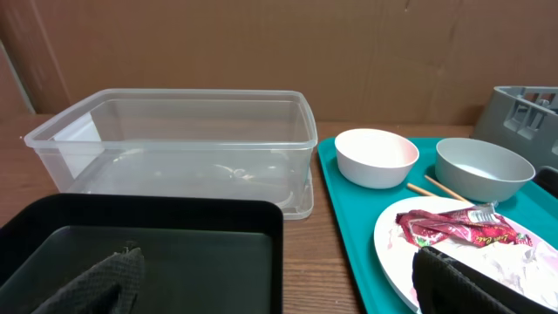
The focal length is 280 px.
From the wrist camera view, is the black tray at 210,240 on the gripper's left side?
A) Yes B) No
Answer: A
Measure the gap from the fingertips to the red wrapper at 473,223.
A) 45.2 cm B) 29.1 cm
Answer: B
